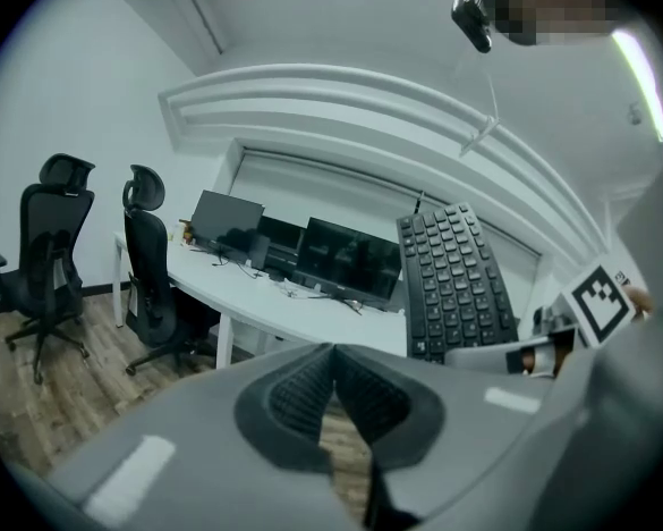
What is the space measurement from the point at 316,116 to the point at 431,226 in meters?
1.403

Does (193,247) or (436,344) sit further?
(193,247)

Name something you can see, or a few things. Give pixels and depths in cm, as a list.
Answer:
- keyboard [456,278]: 19.2 cm

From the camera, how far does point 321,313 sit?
0.836 metres

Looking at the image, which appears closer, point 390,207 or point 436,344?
point 436,344

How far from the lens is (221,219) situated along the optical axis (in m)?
1.122

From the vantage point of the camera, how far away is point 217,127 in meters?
1.262

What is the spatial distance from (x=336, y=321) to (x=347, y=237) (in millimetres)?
487

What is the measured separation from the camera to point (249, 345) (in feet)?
4.592

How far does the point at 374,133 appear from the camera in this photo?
1081 millimetres

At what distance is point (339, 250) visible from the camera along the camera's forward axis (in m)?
1.013

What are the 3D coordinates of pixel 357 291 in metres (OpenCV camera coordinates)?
(0.158, 0.156, 1.025)

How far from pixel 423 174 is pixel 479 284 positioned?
135.0 centimetres

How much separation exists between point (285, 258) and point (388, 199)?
1074 millimetres

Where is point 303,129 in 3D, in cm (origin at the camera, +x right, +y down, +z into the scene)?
(-24.6, -116.7, 122.3)

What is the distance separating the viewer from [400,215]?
4.573 ft

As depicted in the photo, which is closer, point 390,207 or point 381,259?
point 381,259

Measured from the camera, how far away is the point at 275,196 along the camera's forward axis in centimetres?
146.5
